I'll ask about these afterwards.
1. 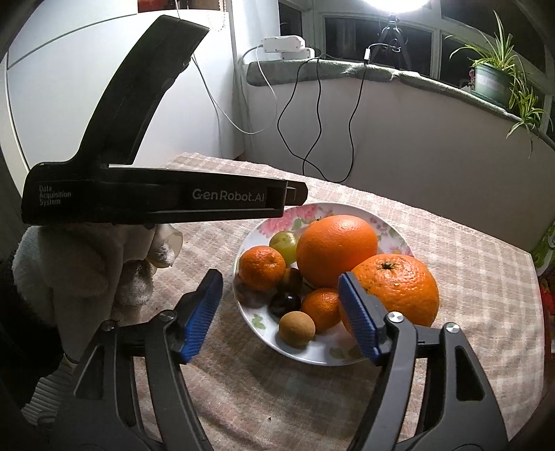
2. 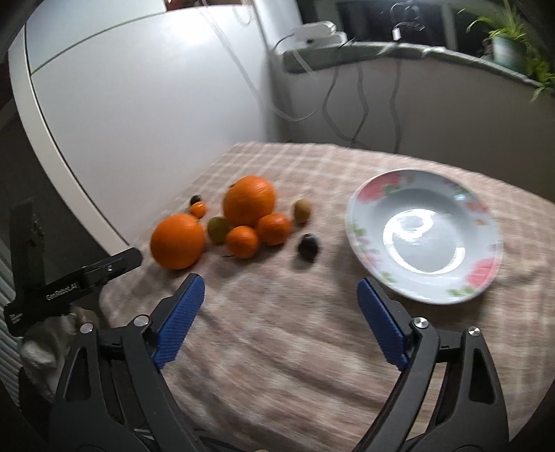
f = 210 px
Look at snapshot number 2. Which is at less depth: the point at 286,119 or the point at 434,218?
point at 434,218

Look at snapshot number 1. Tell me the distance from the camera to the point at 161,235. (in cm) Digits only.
10.5

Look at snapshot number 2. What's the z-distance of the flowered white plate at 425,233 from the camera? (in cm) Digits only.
19.4

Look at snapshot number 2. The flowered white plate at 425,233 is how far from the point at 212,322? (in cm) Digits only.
24.2

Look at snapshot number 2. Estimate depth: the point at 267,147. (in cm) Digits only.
44.0

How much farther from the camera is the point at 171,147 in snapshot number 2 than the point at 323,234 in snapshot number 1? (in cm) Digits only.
21.7

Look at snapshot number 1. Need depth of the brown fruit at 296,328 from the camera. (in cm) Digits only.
13.7

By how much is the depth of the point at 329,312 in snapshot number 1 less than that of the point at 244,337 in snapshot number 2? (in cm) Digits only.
2.4

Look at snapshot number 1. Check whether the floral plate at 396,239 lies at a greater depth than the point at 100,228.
yes

